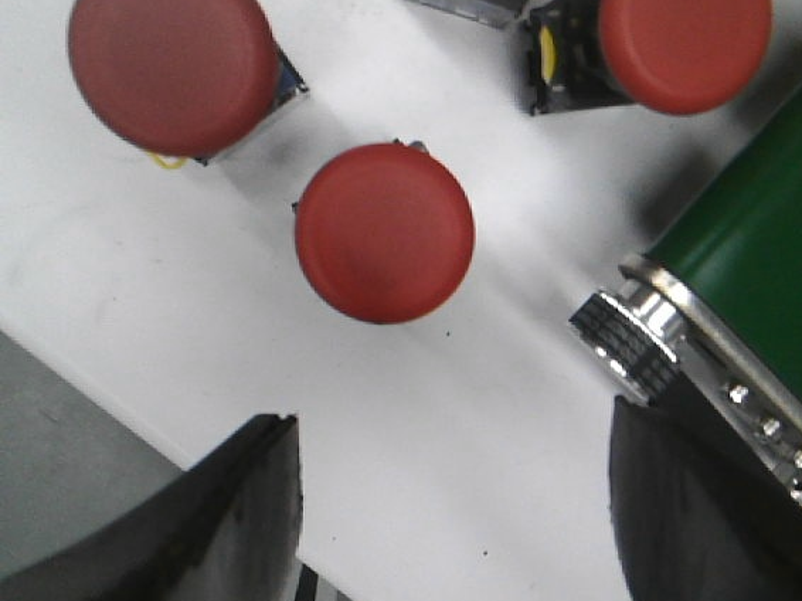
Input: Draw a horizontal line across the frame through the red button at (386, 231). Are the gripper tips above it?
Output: no
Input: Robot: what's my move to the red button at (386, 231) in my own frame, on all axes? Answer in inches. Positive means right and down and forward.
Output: (-0.5, -1.3, +1.9)
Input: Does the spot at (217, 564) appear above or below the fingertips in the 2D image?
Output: below
